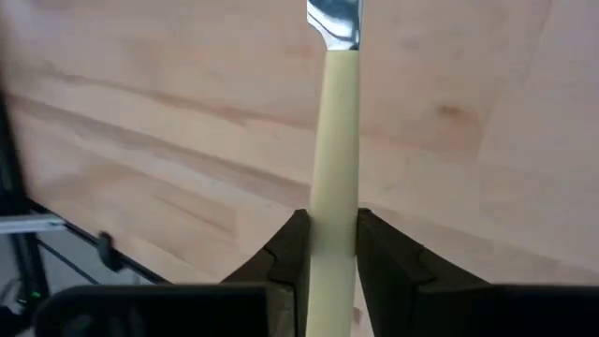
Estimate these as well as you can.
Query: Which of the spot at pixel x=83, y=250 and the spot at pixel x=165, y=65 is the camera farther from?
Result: The spot at pixel x=83, y=250
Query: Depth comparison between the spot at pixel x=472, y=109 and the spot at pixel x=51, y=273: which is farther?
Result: The spot at pixel x=51, y=273
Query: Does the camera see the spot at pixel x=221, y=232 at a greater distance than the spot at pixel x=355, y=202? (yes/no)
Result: Yes
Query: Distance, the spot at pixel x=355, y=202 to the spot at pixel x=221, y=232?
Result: 22.5 cm
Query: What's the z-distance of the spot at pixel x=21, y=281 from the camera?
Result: 59.1 cm
